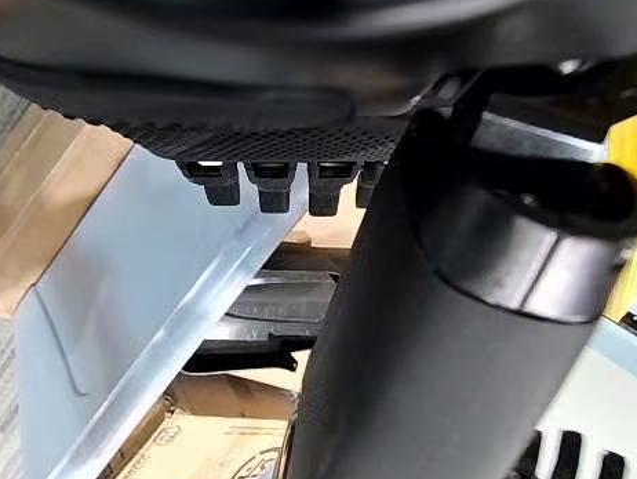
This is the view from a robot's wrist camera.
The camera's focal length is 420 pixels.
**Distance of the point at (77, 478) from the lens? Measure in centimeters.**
It's roughly 30.2 centimeters from the lens.

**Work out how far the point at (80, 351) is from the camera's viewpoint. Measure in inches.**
It's about 14.5 inches away.

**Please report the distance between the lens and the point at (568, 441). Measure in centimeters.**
That's 28.8 centimeters.

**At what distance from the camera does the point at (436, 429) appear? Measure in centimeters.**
6.0 centimeters or so.

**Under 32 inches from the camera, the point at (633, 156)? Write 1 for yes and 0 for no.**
1

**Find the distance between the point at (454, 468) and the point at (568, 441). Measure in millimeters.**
Straight line: 289 millimeters.

